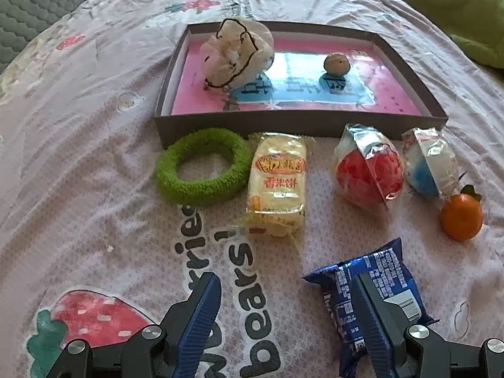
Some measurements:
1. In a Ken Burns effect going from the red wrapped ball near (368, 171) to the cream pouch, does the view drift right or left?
left
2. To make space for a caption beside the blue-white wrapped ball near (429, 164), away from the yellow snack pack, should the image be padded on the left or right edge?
right
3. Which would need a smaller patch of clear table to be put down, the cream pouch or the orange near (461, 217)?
the orange
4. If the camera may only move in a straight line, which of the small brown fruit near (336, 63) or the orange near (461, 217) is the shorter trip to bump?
the orange
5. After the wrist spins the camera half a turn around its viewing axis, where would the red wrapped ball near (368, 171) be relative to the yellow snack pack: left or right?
left
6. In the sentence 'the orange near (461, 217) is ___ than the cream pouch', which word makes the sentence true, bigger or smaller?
smaller
